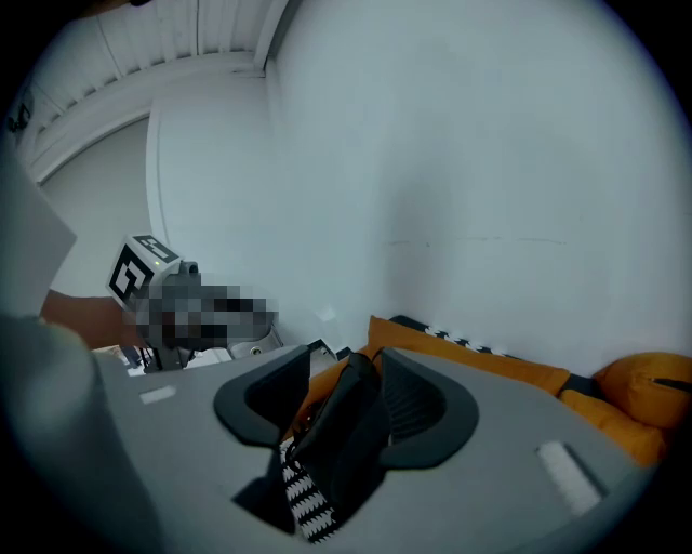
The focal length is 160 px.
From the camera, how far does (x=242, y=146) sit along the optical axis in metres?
0.957

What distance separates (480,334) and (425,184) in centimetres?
45.3

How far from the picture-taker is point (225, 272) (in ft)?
3.434

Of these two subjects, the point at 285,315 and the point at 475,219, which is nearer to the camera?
the point at 475,219

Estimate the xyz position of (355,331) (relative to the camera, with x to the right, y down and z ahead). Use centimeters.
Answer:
(5.3, 37.0, 100.2)

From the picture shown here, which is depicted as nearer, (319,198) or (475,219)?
(475,219)

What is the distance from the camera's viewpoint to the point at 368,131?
473 millimetres

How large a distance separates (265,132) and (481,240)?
5.329ft

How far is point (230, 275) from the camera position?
1071mm

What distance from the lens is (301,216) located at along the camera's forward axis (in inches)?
44.63

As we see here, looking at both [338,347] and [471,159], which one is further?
[338,347]

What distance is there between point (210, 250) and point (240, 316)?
121.7 cm

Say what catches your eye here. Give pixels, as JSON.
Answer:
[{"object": "backpack", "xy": [346, 433]}]

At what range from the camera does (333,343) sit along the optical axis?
4.163ft

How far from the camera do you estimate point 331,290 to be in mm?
1088

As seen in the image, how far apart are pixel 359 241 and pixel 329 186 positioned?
0.331 meters

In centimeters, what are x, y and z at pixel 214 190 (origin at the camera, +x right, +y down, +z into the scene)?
(-96.4, -60.2, 92.6)

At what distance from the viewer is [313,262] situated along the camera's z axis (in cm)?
119.7
